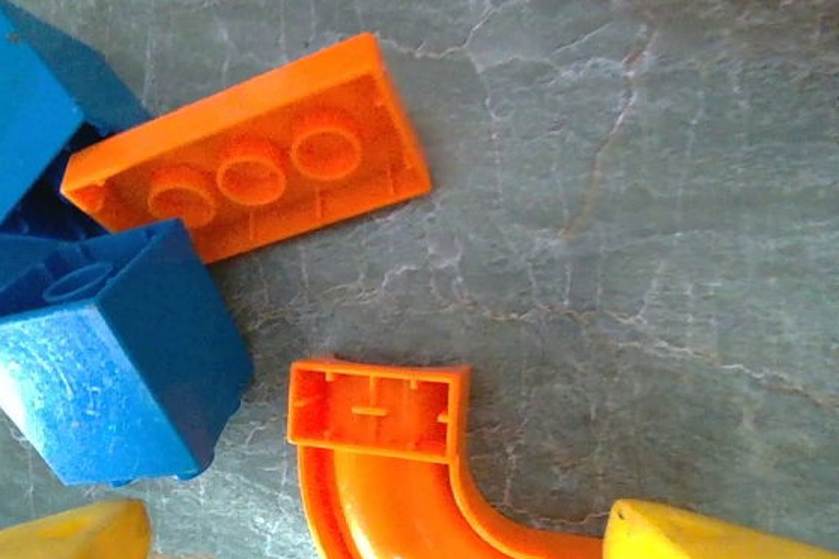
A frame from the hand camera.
### After turning the picture upside down, would the orange arch located at [394, 531] end up nearer the bottom edge than the blue brick located at [99, 350]?
a: yes
b: no
b

### If the orange arch located at [394, 531] should be pushed toward the blue brick located at [99, 350], do the fingers go on its left or right side in the camera image?
a: left
b: right
b

### If this photo were rotated a full 360 degrees, would the blue brick located at [99, 350] end up to the left or right of the orange arch located at [394, 531]?
a: left
b: right
a

### Calling sorted(objects, key=lambda o: o.y) on pixel coordinates with y pointing down, which is last, the orange arch located at [394, 531] or the blue brick located at [99, 350]?
a: the blue brick
b: the orange arch
b

